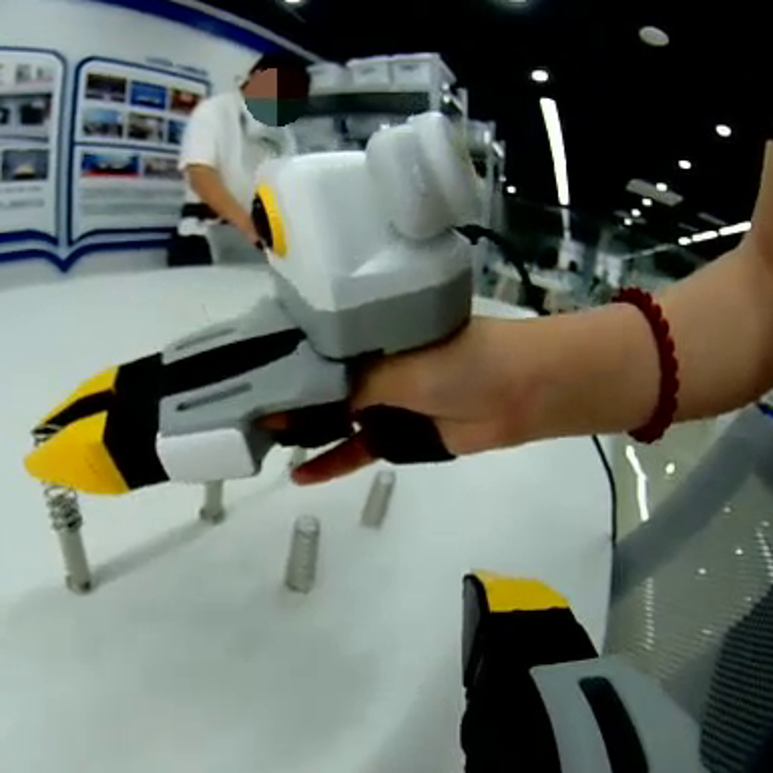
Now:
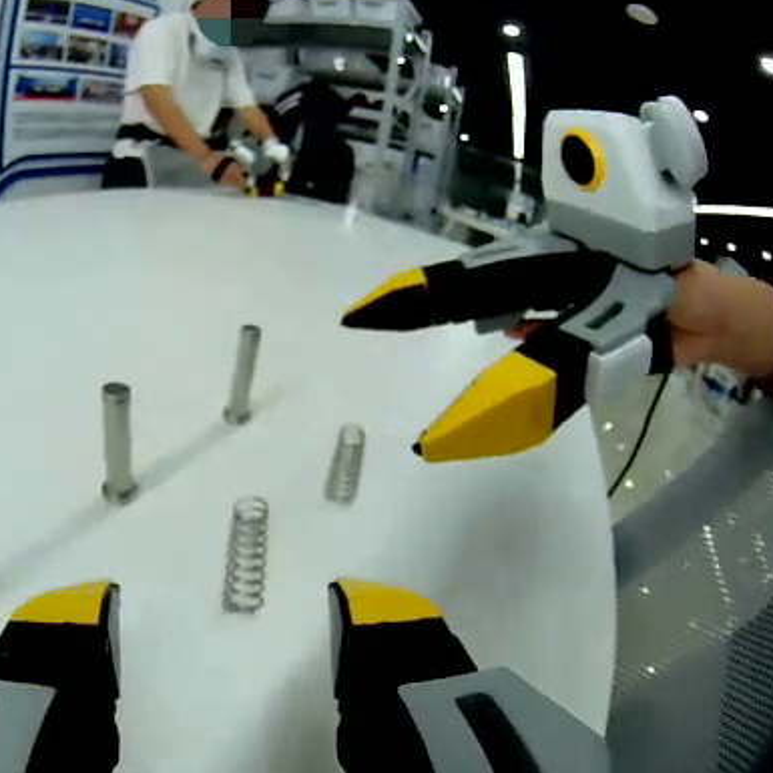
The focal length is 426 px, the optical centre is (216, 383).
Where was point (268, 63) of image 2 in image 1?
[318, 134]
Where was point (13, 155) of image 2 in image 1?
[81, 229]
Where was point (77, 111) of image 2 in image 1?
[140, 187]
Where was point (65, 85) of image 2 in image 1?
[127, 161]
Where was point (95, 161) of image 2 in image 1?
[159, 236]
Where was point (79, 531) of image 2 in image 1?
[182, 539]
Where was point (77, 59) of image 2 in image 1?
[137, 136]
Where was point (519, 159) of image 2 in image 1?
[565, 205]
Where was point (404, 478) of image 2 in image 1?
[426, 508]
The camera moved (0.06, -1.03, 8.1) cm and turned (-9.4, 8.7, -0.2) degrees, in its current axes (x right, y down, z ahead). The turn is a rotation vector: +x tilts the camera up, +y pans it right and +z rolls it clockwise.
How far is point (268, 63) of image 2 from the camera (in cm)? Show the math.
Match in image 1: (318, 134)
Lens distortion: too large to triangulate
Estimated depth: about 217.2 cm
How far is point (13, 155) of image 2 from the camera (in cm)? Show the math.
Match in image 1: (81, 229)
Lens distortion: too large to triangulate
Estimated depth: about 183.1 cm
